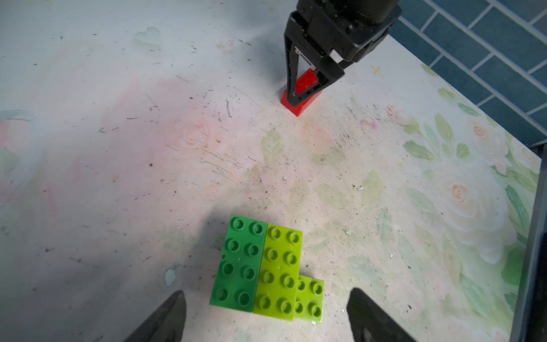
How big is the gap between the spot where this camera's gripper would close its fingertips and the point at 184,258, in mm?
110

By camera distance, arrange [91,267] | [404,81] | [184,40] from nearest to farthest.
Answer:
1. [91,267]
2. [184,40]
3. [404,81]

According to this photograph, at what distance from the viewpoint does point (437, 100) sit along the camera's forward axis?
0.336 meters

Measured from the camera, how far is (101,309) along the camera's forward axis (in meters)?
0.151

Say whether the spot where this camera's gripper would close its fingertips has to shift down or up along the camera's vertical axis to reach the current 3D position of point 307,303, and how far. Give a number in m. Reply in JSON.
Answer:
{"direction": "down", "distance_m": 0.045}

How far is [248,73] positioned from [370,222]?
240 mm

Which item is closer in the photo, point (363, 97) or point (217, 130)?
point (217, 130)

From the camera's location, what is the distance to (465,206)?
262mm

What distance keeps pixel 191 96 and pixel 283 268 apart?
0.210m

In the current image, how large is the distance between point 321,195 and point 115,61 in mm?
288

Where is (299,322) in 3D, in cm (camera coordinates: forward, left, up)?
(17.4, -2.9, -11.9)

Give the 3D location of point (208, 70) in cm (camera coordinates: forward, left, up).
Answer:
(25.3, 7.8, 13.9)

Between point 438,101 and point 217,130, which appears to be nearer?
point 217,130

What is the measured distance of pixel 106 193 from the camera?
0.180m

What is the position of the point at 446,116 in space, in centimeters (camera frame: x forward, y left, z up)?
(32.5, -30.4, 10.6)

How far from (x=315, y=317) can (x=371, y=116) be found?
10.21 inches

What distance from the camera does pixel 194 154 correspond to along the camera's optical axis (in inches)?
8.23

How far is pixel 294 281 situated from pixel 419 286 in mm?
162

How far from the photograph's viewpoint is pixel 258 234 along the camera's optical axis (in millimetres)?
153

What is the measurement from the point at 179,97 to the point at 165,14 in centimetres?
14.3

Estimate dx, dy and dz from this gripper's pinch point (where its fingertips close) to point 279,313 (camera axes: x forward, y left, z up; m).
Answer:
(0.046, -0.009, -0.039)

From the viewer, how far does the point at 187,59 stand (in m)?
0.253

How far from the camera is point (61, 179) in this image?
177 millimetres

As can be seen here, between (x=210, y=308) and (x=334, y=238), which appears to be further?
(x=334, y=238)

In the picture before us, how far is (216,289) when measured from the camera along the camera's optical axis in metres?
0.138

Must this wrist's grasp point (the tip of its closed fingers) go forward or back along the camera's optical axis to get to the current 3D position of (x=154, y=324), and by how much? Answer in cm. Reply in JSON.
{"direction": "back", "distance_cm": 2.4}

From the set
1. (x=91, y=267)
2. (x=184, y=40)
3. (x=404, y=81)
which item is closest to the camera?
(x=91, y=267)
